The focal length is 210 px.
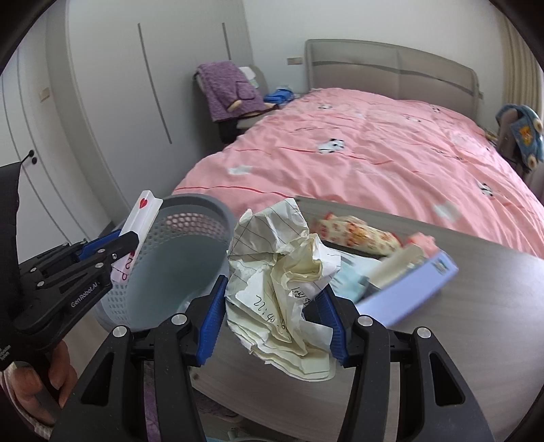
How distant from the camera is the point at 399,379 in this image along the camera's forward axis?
0.435 ft

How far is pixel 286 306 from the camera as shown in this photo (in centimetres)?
9.1

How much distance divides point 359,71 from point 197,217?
6.858ft

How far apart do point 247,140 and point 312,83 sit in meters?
1.575

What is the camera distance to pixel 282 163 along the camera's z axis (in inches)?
22.88

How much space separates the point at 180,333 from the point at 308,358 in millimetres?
59

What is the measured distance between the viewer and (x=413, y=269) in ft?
0.570

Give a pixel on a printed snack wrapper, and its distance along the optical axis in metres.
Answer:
[360, 234], 0.233 metres

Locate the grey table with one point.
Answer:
[476,323]

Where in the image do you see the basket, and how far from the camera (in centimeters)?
(190, 244), 41.0 centimeters

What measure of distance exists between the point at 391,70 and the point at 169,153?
6.939 feet

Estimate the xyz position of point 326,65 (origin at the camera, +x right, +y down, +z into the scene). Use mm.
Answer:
(532, -1608, 1562)

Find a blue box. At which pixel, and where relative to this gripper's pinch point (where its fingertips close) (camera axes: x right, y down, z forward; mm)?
(408, 285), offset (127, 18, 32)

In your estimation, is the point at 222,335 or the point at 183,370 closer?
the point at 183,370

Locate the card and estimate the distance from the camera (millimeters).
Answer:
(143, 212), 178 millimeters

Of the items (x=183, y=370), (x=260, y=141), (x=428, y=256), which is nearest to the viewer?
(x=183, y=370)

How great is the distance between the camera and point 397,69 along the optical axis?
1.286 m

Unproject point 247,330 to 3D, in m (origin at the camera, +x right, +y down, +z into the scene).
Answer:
(-0.012, 0.049, 0.091)

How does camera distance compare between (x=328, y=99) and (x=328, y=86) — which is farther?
(x=328, y=86)

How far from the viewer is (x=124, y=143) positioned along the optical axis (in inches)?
36.94

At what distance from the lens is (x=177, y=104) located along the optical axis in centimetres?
120.8

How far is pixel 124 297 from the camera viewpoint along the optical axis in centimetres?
29.6
